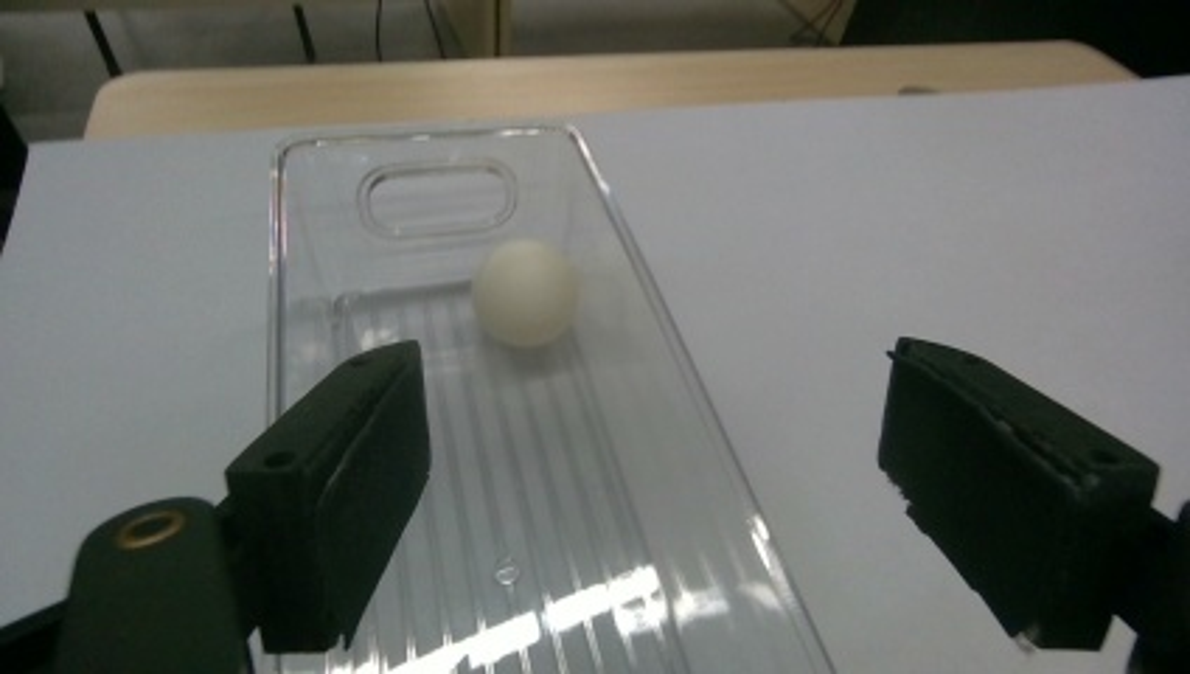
- Would you mind estimating how wide the white ball is in cm? Answer in JSON.
- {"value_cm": 4}
